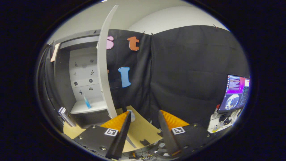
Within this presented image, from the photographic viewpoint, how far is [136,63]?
3.674ft

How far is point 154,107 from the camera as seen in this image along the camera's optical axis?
1.294 metres

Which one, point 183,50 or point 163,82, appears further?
point 163,82

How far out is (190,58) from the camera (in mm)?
640

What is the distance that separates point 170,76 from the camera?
2.996ft

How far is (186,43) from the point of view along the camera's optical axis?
0.616 meters

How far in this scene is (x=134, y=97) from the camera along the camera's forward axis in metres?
1.214

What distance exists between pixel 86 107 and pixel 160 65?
3.439 ft

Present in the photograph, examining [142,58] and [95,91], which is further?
[142,58]

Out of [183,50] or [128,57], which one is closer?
[183,50]

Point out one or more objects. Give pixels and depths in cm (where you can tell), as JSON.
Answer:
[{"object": "cabinet door", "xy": [103, 67]}, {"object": "table", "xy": [138, 131], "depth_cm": 53.2}, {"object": "slim blue tube", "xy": [87, 103], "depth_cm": 40.9}]

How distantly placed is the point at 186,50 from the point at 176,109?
2.882ft

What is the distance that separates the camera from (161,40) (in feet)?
2.930

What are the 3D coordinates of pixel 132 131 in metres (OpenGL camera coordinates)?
(-0.114, -0.514, -0.540)

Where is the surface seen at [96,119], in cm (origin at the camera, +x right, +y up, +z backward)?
(-46.9, -40.1, -51.9)

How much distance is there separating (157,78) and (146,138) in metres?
0.914

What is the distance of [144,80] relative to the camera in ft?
4.060

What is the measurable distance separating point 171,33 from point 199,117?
1.321 m
